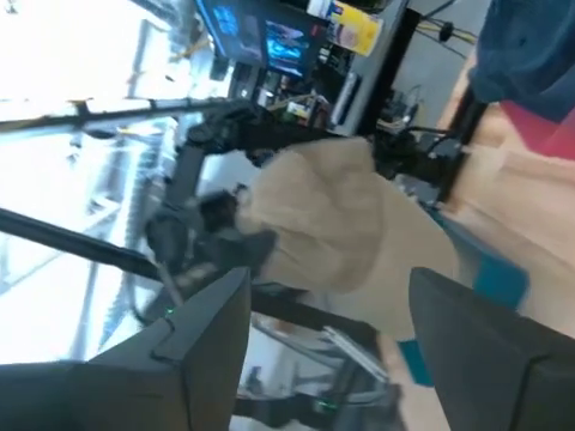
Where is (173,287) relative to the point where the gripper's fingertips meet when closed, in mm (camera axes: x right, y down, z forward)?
(-131, 56, 294)

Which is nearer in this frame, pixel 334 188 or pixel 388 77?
pixel 334 188

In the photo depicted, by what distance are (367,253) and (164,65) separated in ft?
15.676

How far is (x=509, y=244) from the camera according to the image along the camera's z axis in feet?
1.607

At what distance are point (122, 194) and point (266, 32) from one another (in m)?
3.979

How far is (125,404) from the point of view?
1.66 inches

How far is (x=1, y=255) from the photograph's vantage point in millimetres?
2956

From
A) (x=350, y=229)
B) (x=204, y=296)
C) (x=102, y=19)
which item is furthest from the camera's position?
(x=102, y=19)

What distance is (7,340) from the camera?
340.5 cm

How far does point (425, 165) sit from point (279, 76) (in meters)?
0.912

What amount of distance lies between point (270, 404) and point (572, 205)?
70.7 cm

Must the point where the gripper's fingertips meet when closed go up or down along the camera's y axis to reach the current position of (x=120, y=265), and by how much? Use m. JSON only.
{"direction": "down", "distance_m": 0.078}

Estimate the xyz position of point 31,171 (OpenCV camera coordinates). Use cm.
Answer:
(-217.0, -37.1, 331.7)

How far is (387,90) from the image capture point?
1017mm

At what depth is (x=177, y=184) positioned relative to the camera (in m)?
0.554

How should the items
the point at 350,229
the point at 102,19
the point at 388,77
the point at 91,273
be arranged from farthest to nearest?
1. the point at 91,273
2. the point at 102,19
3. the point at 388,77
4. the point at 350,229

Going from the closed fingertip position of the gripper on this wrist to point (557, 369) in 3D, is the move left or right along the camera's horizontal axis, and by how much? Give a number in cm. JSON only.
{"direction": "right", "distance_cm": 2.7}

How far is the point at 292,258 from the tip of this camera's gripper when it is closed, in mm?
285

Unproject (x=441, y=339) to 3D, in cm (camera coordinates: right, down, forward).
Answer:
(3.5, 2.8, 8.6)

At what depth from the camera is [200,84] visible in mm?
4808

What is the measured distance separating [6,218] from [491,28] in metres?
0.864

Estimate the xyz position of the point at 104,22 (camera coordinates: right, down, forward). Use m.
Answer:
(-1.642, -1.741, 3.508)

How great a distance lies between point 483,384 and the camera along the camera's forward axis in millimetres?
71

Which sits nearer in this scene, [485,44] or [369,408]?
[485,44]

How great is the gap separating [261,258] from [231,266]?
0.138ft

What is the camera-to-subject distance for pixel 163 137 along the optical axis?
480.8 cm

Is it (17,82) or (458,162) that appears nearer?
(458,162)
